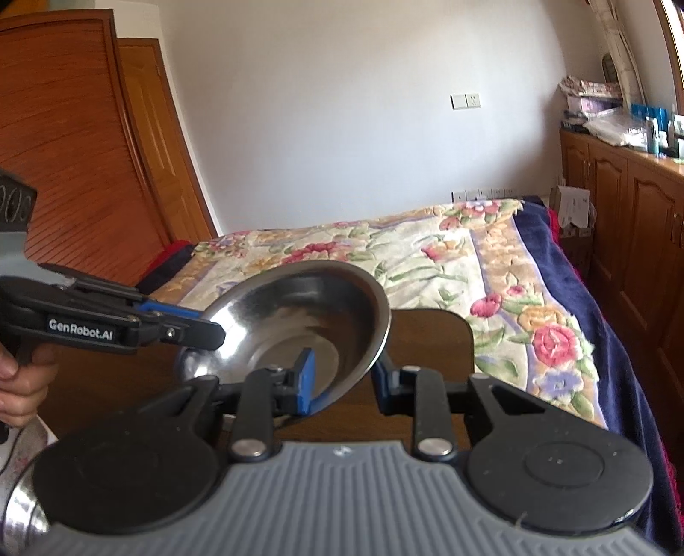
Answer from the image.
depth of the surface at (407, 82)
Answer in a sentence. The distance between the camera and the surface at (407, 82) comes out to 1.52 metres.
Give me the range from the camera to the surface at (524, 153). Answer in a sentence. The z-distance from the camera to the surface at (524, 153) is 1.54 metres.
I'm trying to tell which is farther from the camera, the surface at (412, 75) or the surface at (220, 126). Answer in a sentence. From the camera's viewpoint, the farther of the surface at (412, 75) and the surface at (220, 126) is the surface at (220, 126).
The surface at (520, 41) vs the surface at (365, 336): is the first one farther from the camera? (yes/no) Yes.
Estimate the distance between the camera and the surface at (89, 267). Answer in a sentence. The surface at (89, 267) is at a depth of 0.89 metres.
How much is the distance from the surface at (407, 82) to the surface at (220, 126)? Answer in a sentence. The surface at (220, 126) lies at a distance from the surface at (407, 82) of about 1.28 metres.
How far is it from the surface at (365, 336) over to the surface at (520, 41)? Answer in a sentence. Measured point to point, the surface at (365, 336) and the surface at (520, 41) are 1.99 metres apart.
